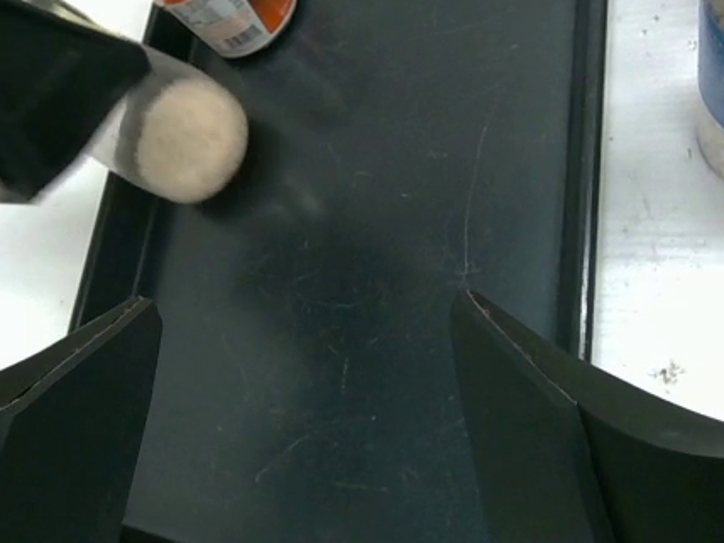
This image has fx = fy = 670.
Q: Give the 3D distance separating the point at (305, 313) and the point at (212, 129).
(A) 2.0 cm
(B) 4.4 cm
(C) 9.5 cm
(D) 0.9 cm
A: C
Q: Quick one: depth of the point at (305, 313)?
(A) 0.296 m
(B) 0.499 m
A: A
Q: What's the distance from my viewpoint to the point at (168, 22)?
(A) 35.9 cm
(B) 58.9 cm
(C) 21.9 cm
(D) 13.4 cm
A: A
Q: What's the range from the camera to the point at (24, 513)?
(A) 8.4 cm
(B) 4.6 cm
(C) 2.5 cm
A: A
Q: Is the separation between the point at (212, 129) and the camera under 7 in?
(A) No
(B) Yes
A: A
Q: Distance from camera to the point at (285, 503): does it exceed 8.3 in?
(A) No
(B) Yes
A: B
